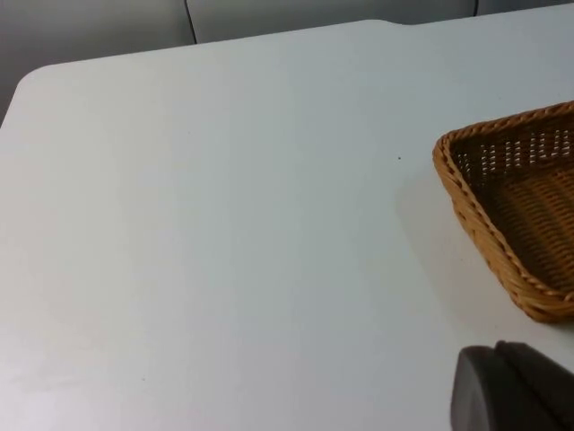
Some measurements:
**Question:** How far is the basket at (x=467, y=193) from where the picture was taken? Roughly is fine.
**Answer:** 44 cm

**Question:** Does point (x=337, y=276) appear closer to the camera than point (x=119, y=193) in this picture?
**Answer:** Yes

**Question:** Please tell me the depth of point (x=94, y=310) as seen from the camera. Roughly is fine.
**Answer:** 48 cm

